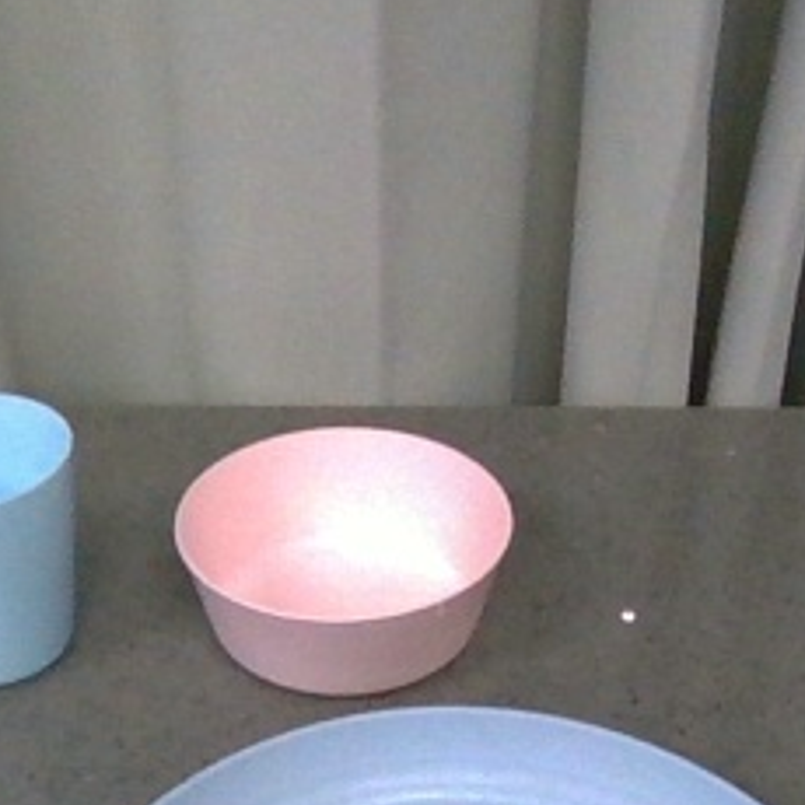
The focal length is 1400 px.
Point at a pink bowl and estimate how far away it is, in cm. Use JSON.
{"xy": [344, 547], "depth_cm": 54.5}
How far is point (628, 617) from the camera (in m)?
0.53
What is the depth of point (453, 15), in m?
0.55
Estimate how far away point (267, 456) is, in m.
0.54
